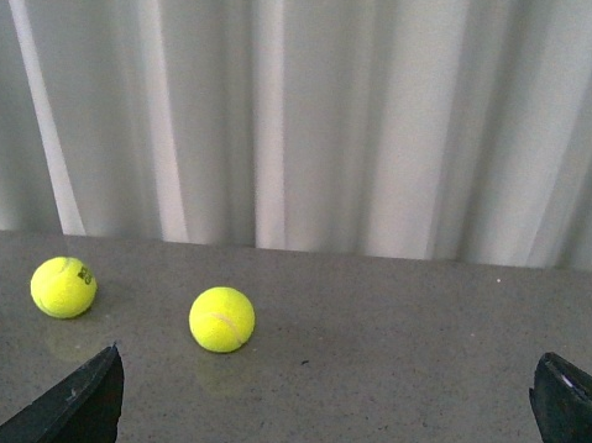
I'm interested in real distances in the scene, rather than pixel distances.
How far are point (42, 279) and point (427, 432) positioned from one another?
424mm

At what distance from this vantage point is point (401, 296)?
2.043 ft

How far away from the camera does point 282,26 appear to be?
1.848 feet

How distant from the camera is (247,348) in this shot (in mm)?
518

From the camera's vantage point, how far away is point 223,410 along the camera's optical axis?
441 mm

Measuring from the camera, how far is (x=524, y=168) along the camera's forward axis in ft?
2.116

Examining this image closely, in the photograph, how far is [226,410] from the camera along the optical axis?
0.441 metres

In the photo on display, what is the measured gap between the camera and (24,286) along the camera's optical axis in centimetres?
60.2

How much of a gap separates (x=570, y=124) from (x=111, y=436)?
648mm

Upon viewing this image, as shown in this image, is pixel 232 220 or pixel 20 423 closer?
pixel 20 423

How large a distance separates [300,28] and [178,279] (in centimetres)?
34.0

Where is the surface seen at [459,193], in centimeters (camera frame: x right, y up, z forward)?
(22.7, 3.9, 69.6)

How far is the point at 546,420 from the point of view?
0.307 feet

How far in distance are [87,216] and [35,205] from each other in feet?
0.325

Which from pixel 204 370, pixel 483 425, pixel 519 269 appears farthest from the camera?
pixel 519 269

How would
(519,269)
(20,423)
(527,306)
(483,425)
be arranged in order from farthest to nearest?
(519,269) > (527,306) > (483,425) > (20,423)

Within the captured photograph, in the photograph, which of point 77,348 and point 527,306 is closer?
point 77,348

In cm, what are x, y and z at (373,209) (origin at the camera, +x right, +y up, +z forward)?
(10.9, 1.6, 69.9)

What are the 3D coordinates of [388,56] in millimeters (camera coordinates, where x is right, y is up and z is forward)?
(110, 197, 603)

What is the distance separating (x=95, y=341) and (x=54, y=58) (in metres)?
0.346

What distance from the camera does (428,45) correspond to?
577 mm

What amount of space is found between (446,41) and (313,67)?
0.501 feet

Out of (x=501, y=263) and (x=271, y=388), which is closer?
(x=271, y=388)
